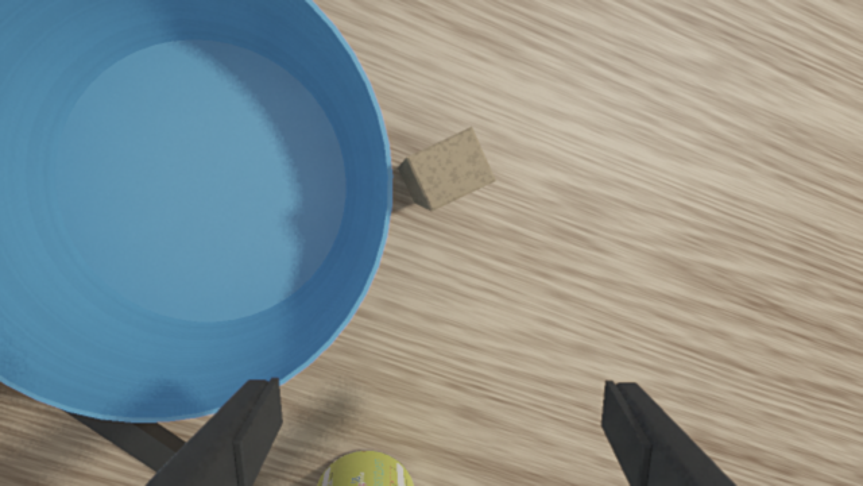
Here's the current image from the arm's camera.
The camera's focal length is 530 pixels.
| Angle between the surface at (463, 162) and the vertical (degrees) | 90° |
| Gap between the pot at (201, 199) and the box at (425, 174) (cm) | 0.5 cm |
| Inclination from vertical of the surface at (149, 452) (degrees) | 90° |
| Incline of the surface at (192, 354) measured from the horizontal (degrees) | 69° |
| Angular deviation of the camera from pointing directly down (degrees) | 8° |
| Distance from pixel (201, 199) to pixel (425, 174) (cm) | 13.4 cm |
